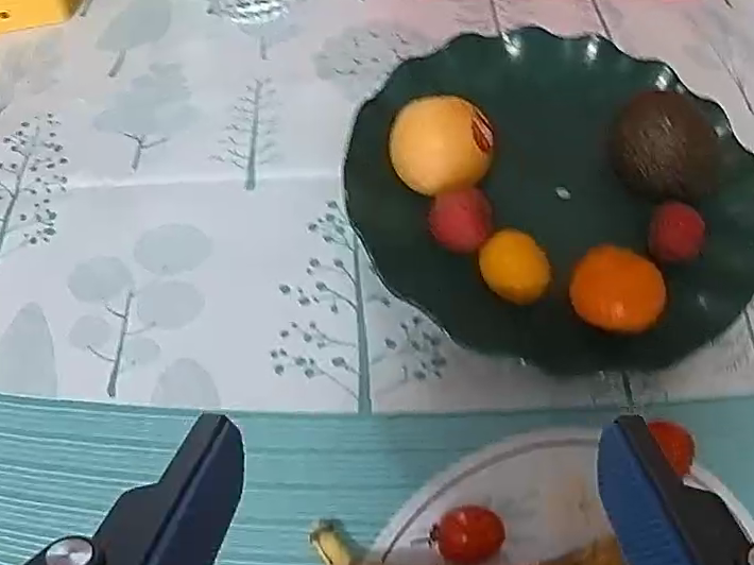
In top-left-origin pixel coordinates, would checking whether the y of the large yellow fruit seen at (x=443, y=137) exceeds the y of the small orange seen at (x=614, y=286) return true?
No.
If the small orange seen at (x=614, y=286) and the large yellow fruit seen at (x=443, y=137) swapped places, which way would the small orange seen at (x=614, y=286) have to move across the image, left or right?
Left.
